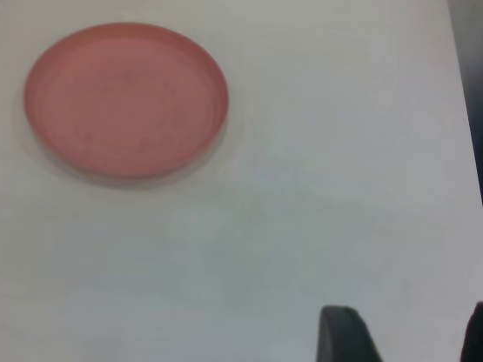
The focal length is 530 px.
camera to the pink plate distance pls 54.5cm
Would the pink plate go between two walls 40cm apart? yep
